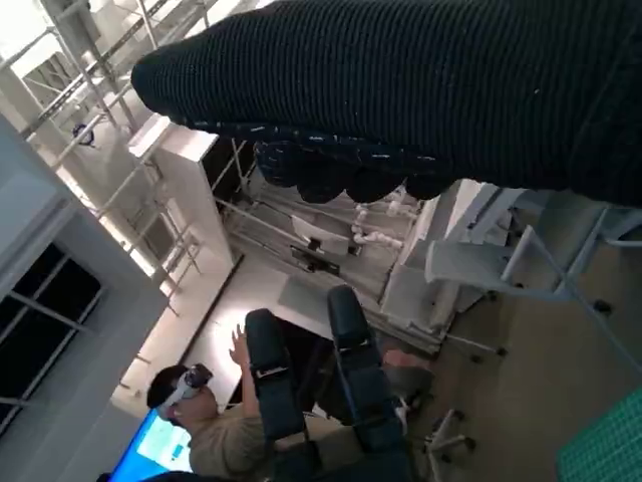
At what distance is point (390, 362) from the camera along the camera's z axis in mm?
4353

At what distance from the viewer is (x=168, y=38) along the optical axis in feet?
10.01

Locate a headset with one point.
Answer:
(197, 377)
